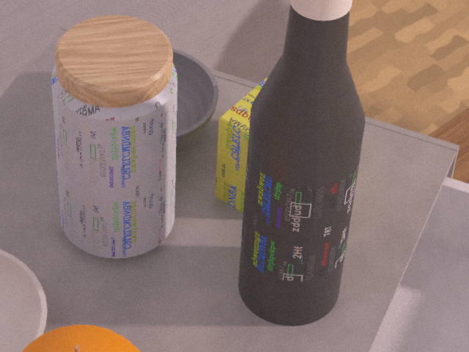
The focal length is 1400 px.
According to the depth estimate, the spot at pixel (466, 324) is nine hundred eighteen millimetres from the camera.
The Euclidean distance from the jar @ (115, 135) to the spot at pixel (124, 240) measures eighty-six millimetres.
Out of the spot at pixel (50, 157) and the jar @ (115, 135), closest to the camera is the jar @ (115, 135).
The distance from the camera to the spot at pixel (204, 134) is nine hundred fourteen millimetres.
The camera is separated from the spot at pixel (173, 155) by eight hundred three millimetres.
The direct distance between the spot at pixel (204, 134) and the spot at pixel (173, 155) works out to one hundred fourteen millimetres.
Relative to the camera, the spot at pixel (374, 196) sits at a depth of eight hundred eighty-two millimetres.
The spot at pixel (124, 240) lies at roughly eight hundred eighteen millimetres from the camera.
